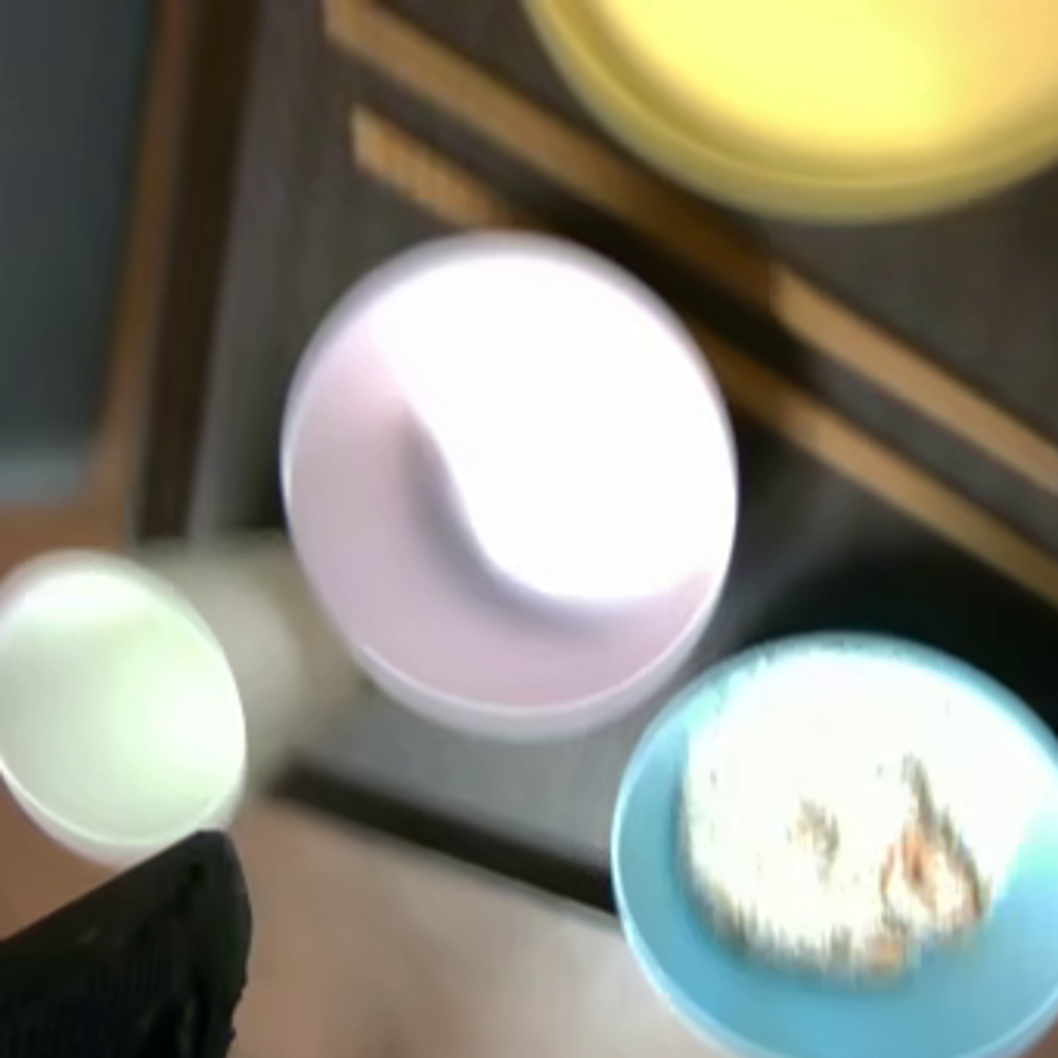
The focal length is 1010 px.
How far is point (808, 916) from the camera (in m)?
0.30
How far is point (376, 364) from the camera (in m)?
0.27
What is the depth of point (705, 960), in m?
0.28
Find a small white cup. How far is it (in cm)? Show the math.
Pixel: (162, 668)
Edge pixels: (93, 553), (226, 820)
Apparent size = √((226 - 93)² + (820 - 553)²) = 298 px
Actual size ≈ 7.1 cm
Depth = focal length × actual size / apparent size = 1010 × 7.1 / 298 = 24.1 cm
